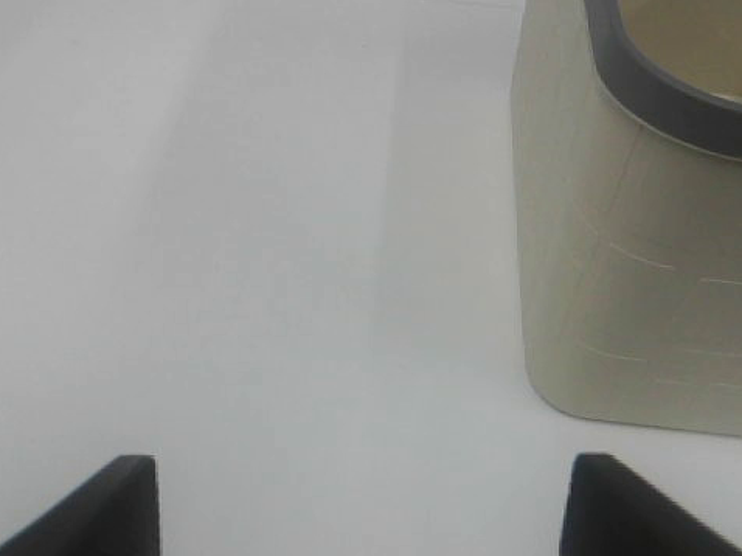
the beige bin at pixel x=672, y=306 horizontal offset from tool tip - right: 5.2 inches
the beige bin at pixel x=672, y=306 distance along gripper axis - 7.8 inches
